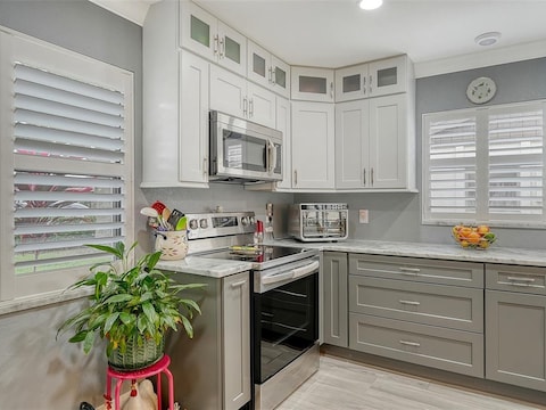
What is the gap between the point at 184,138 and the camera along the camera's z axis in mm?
2239

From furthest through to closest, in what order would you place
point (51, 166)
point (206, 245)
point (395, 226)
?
point (395, 226) > point (206, 245) > point (51, 166)

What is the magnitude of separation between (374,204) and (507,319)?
57.8 inches

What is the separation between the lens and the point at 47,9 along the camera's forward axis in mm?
1878

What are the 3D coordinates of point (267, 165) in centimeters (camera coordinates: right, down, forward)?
(-4, -31, 285)

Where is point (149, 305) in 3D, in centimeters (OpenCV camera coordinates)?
(-58, 48, 172)

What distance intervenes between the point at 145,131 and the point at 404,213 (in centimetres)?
232

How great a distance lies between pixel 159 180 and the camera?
2248 mm

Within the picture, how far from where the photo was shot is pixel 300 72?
3.29m

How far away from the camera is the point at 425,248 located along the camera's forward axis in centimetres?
282

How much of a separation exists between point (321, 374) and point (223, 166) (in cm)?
174

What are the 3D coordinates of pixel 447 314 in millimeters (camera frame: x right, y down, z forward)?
(1250, 785, 2539)

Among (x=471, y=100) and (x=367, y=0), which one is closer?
(x=367, y=0)

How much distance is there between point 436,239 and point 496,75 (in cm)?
145

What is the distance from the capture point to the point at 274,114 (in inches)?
120

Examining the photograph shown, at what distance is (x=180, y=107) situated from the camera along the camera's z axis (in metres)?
2.21

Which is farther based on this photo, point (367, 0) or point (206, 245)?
point (206, 245)

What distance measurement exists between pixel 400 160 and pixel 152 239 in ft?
6.84

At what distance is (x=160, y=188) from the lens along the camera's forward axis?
7.98 ft

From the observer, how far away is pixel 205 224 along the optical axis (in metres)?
2.74

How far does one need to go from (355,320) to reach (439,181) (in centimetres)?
143

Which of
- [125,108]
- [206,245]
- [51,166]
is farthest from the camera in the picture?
[206,245]

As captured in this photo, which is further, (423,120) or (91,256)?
(423,120)
